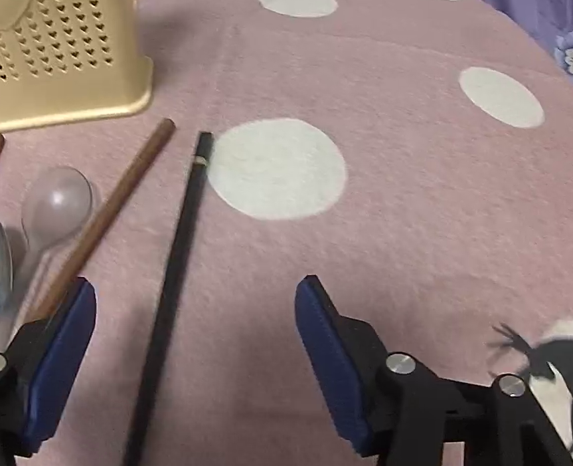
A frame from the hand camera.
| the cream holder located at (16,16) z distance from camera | 147 millimeters |
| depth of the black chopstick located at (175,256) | 170 millimeters |
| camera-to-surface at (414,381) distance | 80 millimeters |
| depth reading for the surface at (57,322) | 85 millimeters |
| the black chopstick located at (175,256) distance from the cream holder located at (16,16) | 144 millimeters |
